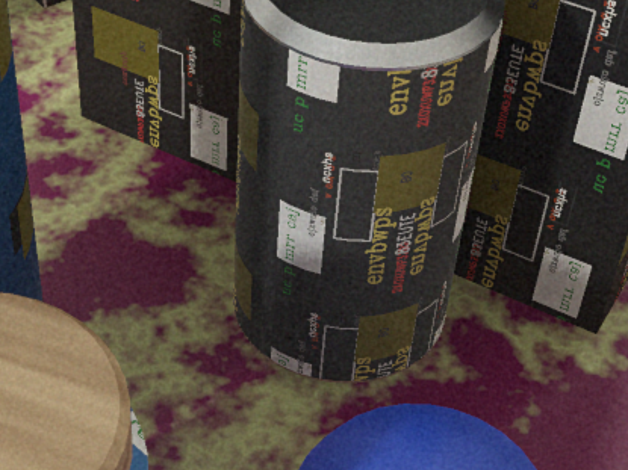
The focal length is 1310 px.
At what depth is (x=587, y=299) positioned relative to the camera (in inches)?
15.97

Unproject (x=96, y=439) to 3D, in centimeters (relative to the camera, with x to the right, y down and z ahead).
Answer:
(-4.1, 3.8, 24.4)

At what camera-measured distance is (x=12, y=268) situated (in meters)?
0.302

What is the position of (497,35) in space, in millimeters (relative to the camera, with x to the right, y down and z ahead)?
(45, -49, 327)

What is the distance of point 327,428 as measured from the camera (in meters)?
0.379

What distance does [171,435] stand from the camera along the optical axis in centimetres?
37.4

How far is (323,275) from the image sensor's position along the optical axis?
357mm

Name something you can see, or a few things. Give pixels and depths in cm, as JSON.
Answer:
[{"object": "can", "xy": [357, 141], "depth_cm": 32.4}]

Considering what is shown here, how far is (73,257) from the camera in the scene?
42.4 centimetres

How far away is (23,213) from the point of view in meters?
0.302

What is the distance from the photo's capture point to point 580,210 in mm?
387
